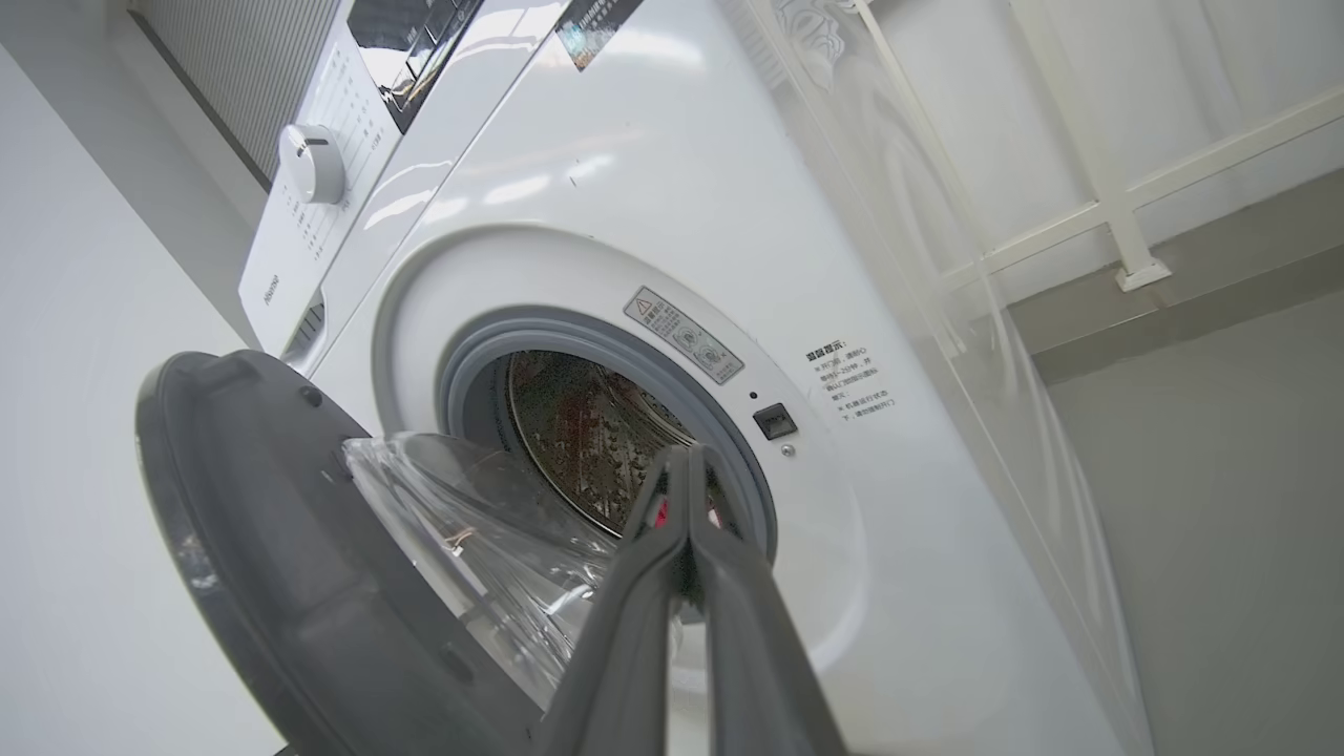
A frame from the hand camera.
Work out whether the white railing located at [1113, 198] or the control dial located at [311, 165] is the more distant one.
The white railing.
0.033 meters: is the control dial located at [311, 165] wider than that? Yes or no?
Yes.
